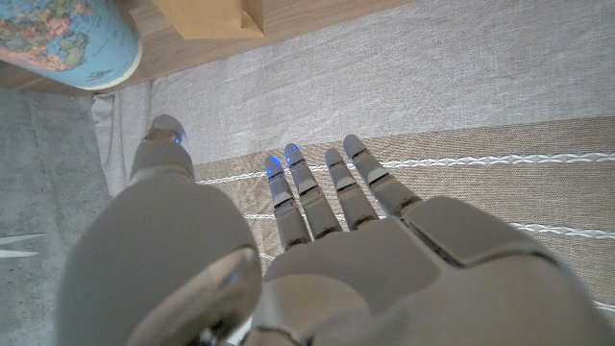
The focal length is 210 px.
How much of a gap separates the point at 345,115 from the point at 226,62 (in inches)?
13.52

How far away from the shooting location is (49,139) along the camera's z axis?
28.44 inches

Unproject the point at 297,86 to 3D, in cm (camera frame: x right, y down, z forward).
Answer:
(-1.2, -19.4, 49.0)

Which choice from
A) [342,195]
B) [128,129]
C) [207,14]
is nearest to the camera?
[342,195]

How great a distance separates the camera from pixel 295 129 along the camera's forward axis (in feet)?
1.661

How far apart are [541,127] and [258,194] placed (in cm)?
56.1

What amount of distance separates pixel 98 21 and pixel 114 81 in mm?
91

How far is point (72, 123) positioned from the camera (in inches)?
30.23

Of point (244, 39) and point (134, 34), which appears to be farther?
point (244, 39)

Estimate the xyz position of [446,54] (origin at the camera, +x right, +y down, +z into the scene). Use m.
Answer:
(0.250, -0.198, 0.372)

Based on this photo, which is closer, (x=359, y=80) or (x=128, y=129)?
(x=359, y=80)

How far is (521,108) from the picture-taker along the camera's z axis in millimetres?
340

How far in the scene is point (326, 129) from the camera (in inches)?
18.80

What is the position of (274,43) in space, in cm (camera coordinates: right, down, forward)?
(-6.7, -28.8, 50.0)

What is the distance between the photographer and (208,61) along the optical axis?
568 mm

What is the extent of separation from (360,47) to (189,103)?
1.607ft

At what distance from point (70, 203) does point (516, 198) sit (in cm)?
124.7

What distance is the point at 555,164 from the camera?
13.08 inches

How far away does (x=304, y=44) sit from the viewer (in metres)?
0.472

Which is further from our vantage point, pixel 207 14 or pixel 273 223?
pixel 273 223

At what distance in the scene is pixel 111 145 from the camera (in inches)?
31.35

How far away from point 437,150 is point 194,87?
0.626 m

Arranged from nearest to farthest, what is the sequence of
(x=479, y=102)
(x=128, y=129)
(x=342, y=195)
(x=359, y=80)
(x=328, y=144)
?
(x=342, y=195) < (x=479, y=102) < (x=359, y=80) < (x=328, y=144) < (x=128, y=129)
